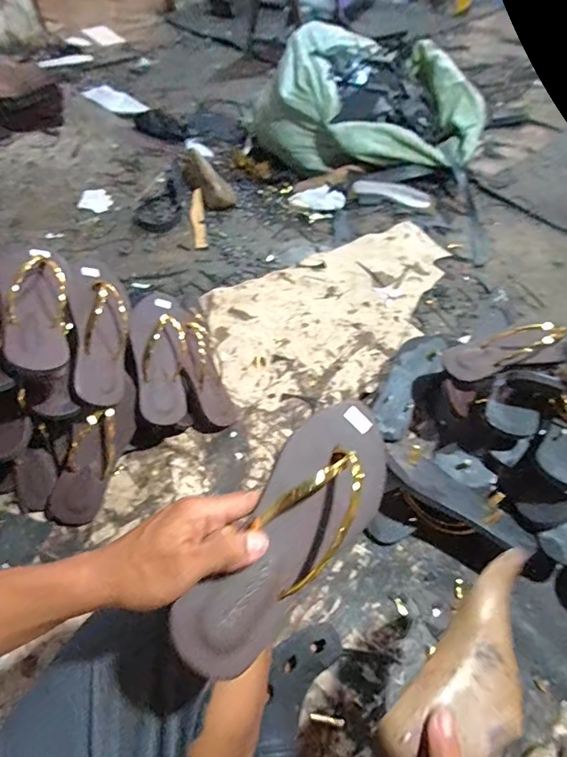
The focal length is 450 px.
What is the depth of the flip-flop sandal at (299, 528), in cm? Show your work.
Edges: (373, 419), (195, 673)
Actual size ≈ 24.1 cm
Size in pixels = √((373 − 195)² + (673 − 419)²) = 310 px
Depth = focal length × actual size ÷ size in pixels = 450 × 24.1 ÷ 310 = 35.0 cm
